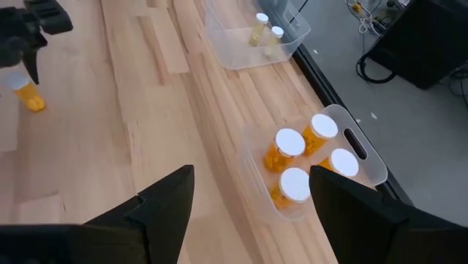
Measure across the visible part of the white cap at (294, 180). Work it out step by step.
True size ≈ 4.5 cm
Edge pixels: (293, 167), (296, 201)
Apparent size = √((296 - 293)² + (201 - 167)²) = 34 px
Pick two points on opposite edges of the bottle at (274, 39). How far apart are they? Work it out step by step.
True size ≈ 6.1 cm
Edge pixels: (270, 56), (278, 27)
Apparent size = √((278 - 270)² + (56 - 27)²) = 30 px
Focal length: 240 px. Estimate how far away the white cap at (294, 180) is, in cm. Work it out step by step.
Distance from the camera = focal length × true size / apparent size = 240 × 4.5 / 34 = 31.8 cm
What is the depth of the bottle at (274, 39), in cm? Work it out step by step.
Distance from the camera = focal length × true size / apparent size = 240 × 6.1 / 30 = 48.8 cm
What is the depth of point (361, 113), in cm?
184.2
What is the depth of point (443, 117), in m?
2.044
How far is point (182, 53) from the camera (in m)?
0.489
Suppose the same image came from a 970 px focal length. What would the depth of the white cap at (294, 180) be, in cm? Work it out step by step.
Distance from the camera = focal length × true size / apparent size = 970 × 4.5 / 34 = 128.4 cm
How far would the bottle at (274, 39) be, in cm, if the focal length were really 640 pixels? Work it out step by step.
Distance from the camera = focal length × true size / apparent size = 640 × 6.1 / 30 = 130.1 cm
